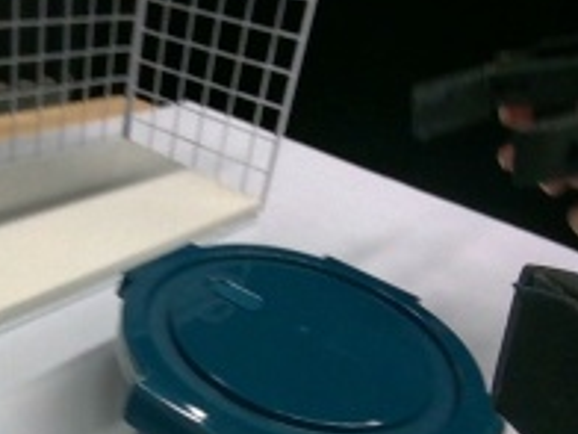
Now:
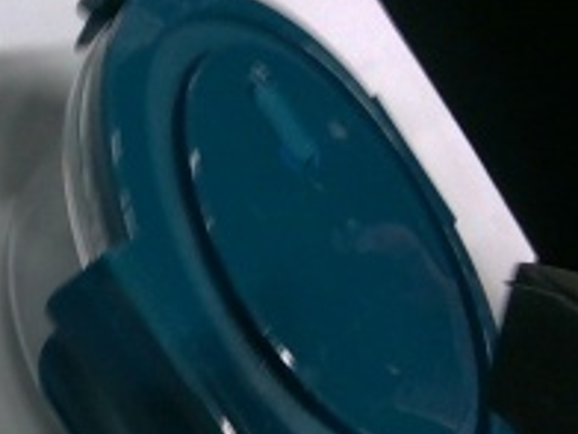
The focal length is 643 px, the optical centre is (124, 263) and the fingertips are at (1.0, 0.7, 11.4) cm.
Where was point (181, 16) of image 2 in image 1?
[162, 276]
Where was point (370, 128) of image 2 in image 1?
[318, 272]
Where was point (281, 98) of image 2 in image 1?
[236, 283]
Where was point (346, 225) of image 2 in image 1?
[299, 329]
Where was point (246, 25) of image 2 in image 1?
[211, 261]
